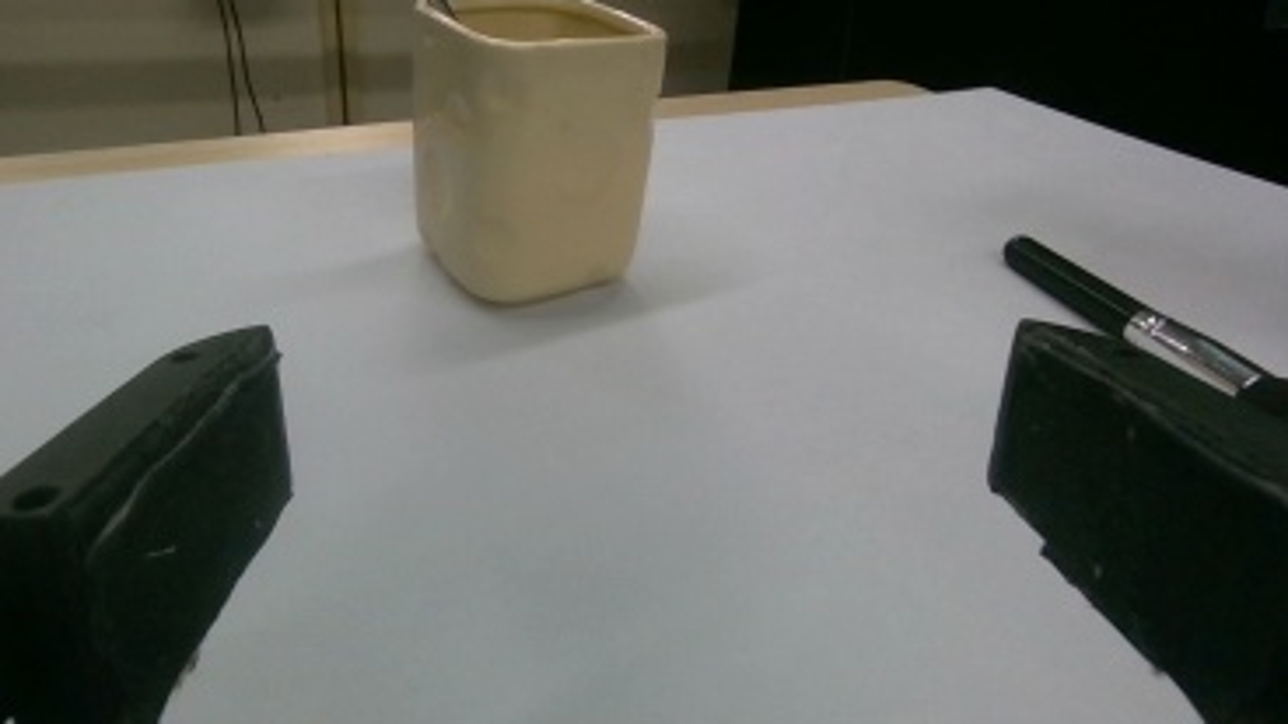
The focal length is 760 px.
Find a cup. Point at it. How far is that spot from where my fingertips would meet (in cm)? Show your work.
Where the fingertips would meet: at (629, 354), depth ~ 11.4 cm
Cup: at (540, 68), depth ~ 25.9 cm
Forward = object depth - fingertip depth = 25.9 - 11.4 = 14.5 cm
Right of the fingertips ~ -1.8 cm
Down from the fingertips ~ -8.8 cm
Total distance = sqrt(forward**2 + right**2 + down**2) = sqrt(14.5**2 + (-1.8)**2 + (-8.8)**2) = 17.1 cm
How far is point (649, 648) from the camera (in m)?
0.190
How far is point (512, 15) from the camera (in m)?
0.327
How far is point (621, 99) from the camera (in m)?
0.284
